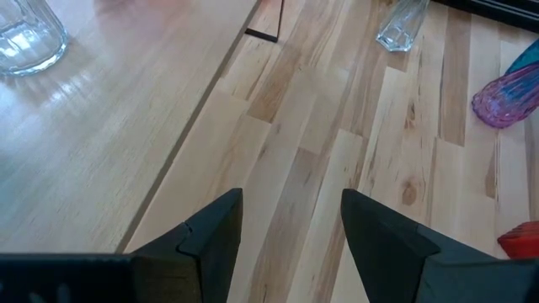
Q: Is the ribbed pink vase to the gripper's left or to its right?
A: right
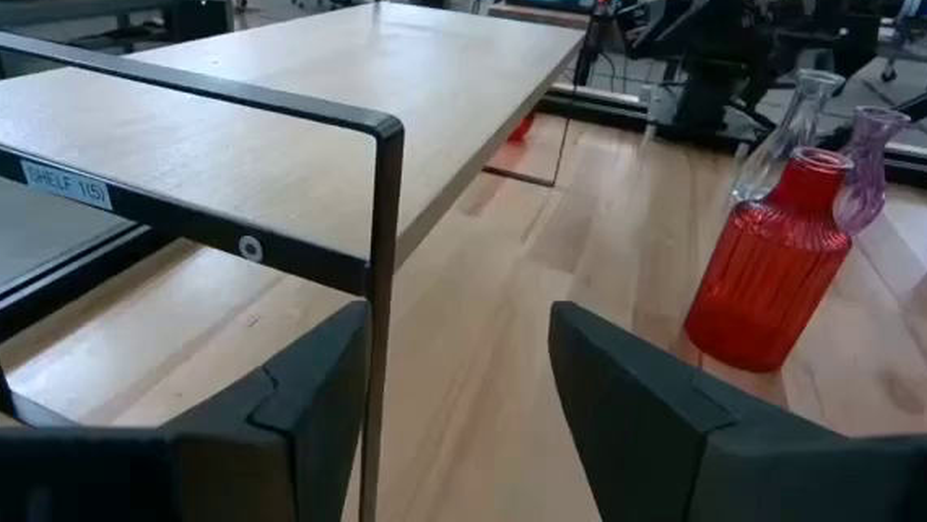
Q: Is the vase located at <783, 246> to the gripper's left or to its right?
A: right
